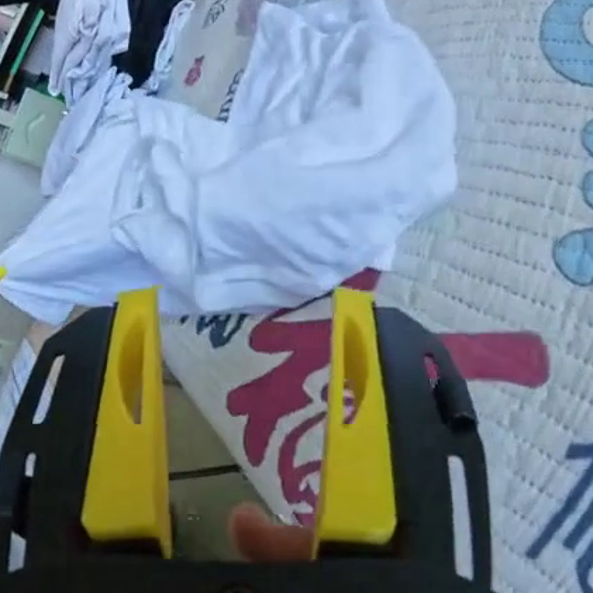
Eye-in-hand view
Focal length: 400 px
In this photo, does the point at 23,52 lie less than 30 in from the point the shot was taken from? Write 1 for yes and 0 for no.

0

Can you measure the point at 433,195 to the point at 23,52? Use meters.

2.317 m

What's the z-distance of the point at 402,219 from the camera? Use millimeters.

198 mm

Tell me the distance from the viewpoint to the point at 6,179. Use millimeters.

2017 mm

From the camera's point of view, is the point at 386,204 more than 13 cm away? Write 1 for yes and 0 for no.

1

